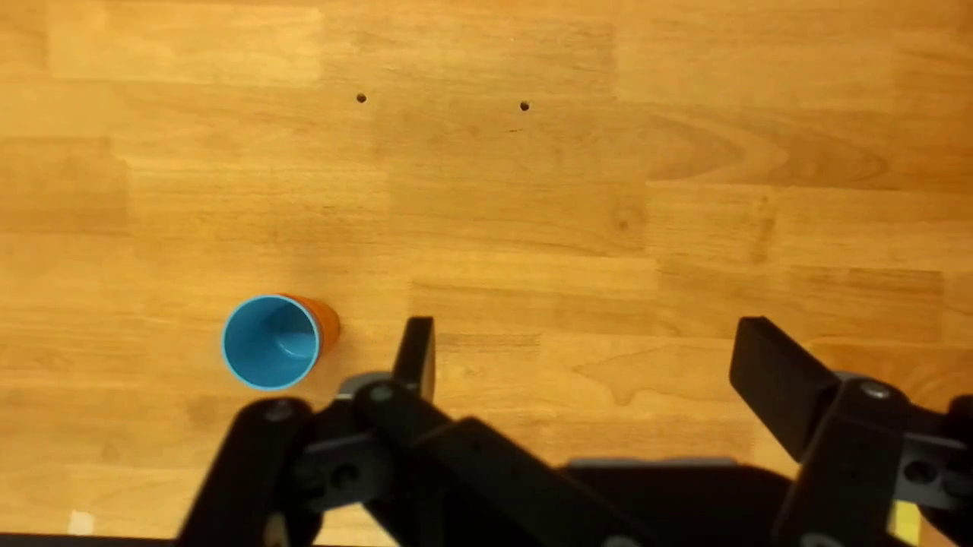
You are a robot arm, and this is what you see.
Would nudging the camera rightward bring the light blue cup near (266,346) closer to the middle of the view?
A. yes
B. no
B
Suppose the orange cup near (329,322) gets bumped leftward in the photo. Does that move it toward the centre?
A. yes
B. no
B
